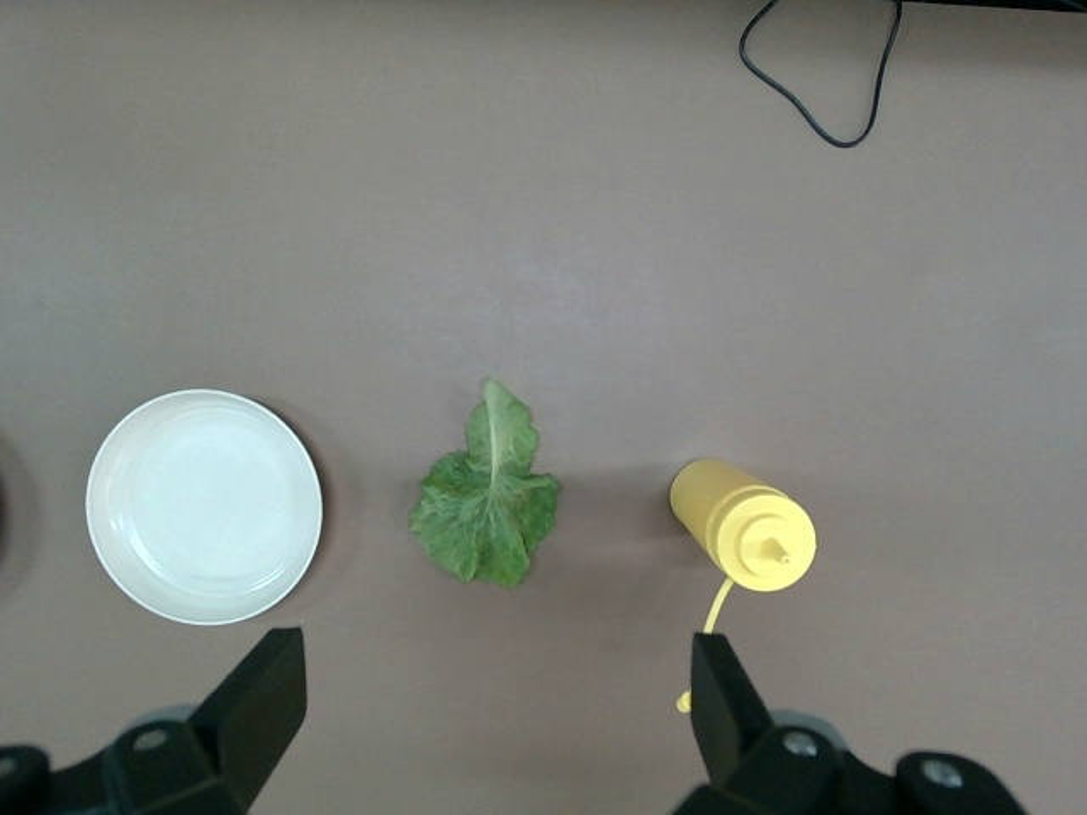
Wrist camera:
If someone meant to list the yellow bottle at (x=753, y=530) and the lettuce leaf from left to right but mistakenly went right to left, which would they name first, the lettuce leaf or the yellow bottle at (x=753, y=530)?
the yellow bottle

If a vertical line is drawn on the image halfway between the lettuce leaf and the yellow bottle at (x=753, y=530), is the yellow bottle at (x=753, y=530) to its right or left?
right

